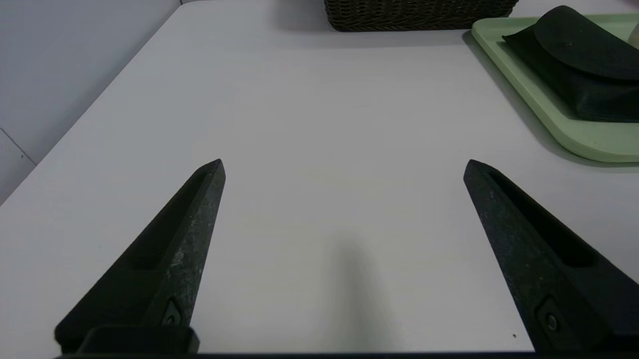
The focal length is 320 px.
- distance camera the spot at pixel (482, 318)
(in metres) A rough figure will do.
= 0.17
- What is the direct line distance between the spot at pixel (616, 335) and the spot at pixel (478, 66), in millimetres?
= 353
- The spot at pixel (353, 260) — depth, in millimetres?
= 198
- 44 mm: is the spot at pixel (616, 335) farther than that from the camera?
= yes
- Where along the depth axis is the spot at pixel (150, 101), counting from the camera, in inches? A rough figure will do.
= 13
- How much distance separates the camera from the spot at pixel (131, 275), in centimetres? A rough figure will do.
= 7
